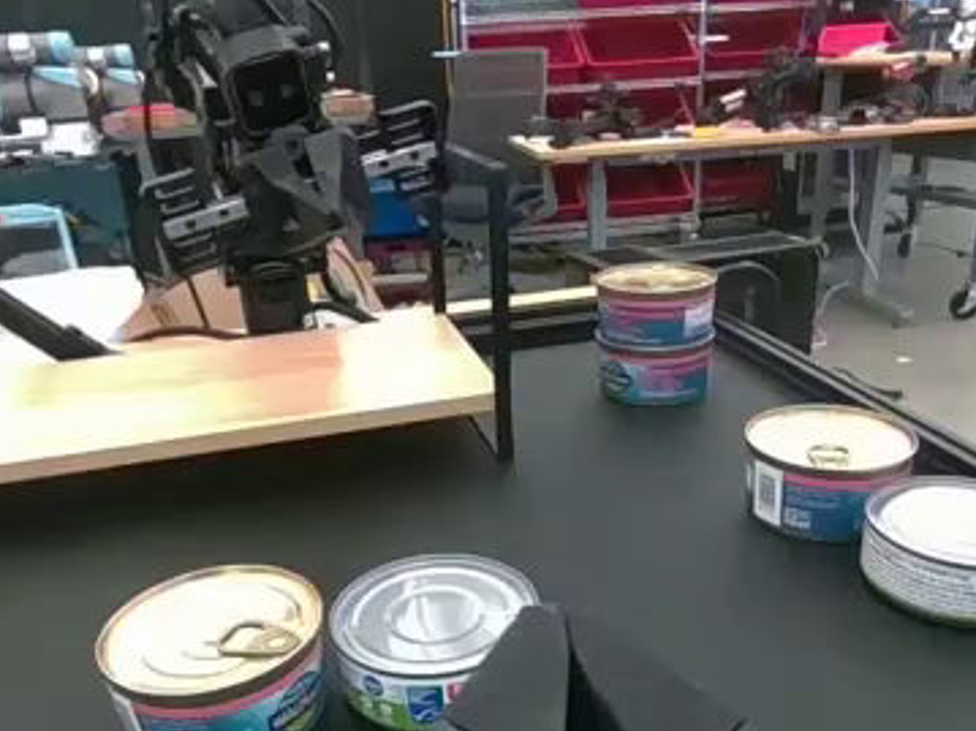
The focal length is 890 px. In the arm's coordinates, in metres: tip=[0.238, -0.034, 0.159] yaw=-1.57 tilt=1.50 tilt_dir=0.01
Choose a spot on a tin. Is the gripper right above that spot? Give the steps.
Tin: pixel (210, 645)
Where the gripper would land: below the picture
Error right in the picture ≈ -0.124 m
Error up in the picture ≈ 0.185 m
Picture right, in the arm's axes = (cos(yaw), sin(yaw)) = (cos(-1.57), sin(-1.57)) = (0.001, -1.000)
Picture up, in the arm's axes = (-sin(yaw), cos(yaw)) = (1.000, 0.001)
Move = error right * picture right + error up * picture up = -0.124 * (0.001, -1.000) + 0.185 * (1.000, 0.001) = (0.185, 0.124) m
Goal = tip + move = (0.238, -0.034) + (0.185, 0.124) = (0.423, 0.090) m
Distance to move = sqrt(0.185^2 + 0.124^2) = 0.223 m
Lined up (within 0.02 m)? 0.223 >= 0.02, so no
